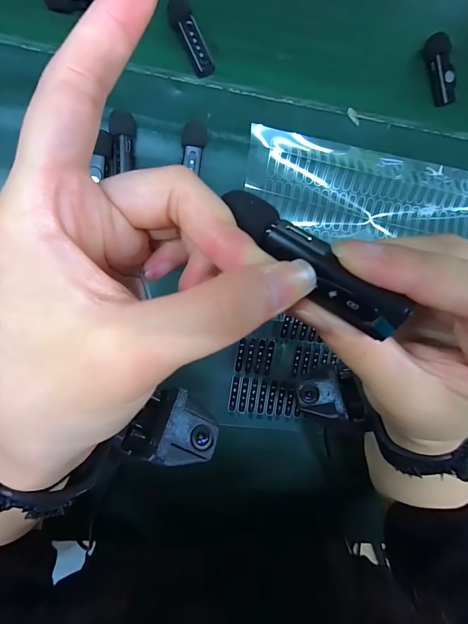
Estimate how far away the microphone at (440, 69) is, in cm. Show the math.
Edge pixels: (433, 33), (444, 106)
Actual size parallel to the image plane ≈ 7.0 cm
Size in the image = √((444 − 433)² + (106 − 33)²) = 74 px
Focal length ≈ 340 px
Distance from the camera = focal length × actual size ÷ size in the image = 340 × 7.0 ÷ 74 = 32.2 cm
